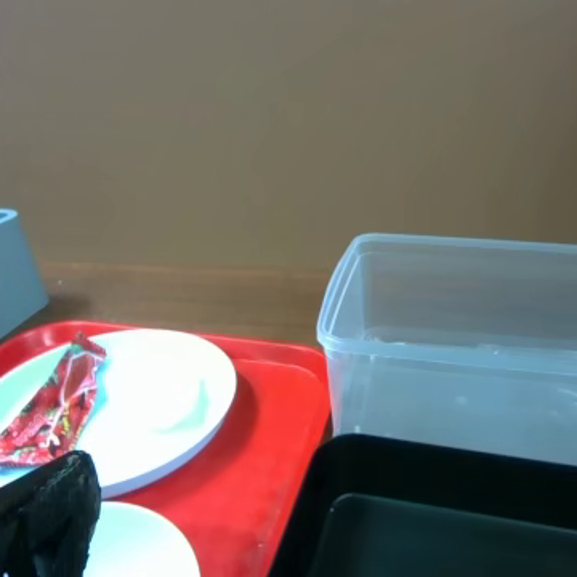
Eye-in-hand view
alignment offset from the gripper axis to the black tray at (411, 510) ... 3.7 cm to the right / 18.1 cm down
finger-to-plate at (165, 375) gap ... 36.3 cm
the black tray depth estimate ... 31.2 cm
